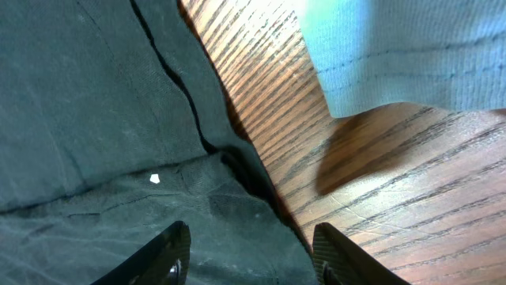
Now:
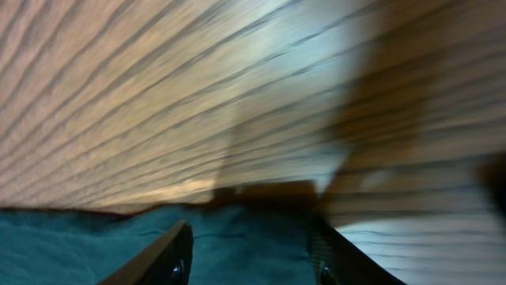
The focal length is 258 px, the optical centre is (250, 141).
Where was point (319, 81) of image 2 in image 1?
out of view
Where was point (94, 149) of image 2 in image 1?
out of view
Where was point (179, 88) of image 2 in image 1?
out of view
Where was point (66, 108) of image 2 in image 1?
out of view
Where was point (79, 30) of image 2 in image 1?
out of view
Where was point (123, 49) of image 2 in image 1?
out of view
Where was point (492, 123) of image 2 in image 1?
out of view
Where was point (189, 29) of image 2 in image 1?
out of view
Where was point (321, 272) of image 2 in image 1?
on the gripper
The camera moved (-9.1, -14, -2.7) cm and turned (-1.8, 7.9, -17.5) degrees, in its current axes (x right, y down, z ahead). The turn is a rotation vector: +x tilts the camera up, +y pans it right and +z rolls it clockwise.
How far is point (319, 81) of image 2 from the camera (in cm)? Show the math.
Same point in image 1: out of view, so can't triangulate
Depth ≈ 7.7 cm
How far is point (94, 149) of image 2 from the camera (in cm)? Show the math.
Same point in image 1: out of view, so can't triangulate
Depth ≈ 12.7 cm
